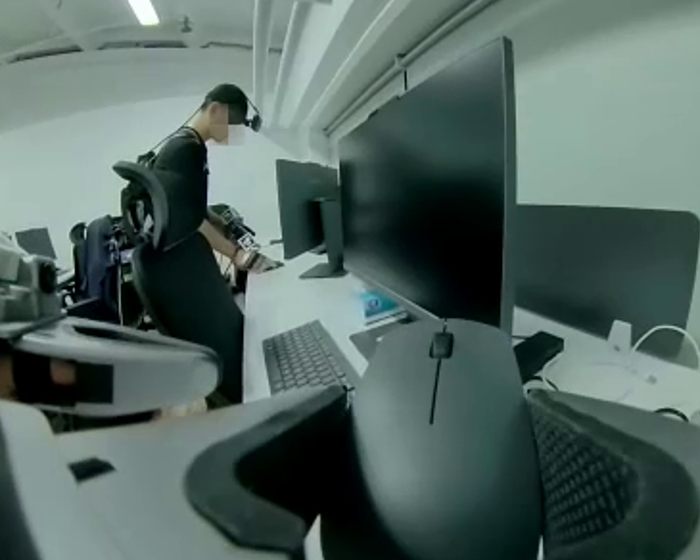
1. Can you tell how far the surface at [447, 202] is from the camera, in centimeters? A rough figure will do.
30cm.
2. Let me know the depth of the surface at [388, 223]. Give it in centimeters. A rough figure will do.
46cm.
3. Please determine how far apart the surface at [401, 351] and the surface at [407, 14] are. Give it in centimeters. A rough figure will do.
133cm.
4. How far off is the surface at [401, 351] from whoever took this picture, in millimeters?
105mm.
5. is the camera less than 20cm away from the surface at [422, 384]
Yes.
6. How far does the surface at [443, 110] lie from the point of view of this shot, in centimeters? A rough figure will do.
28cm.
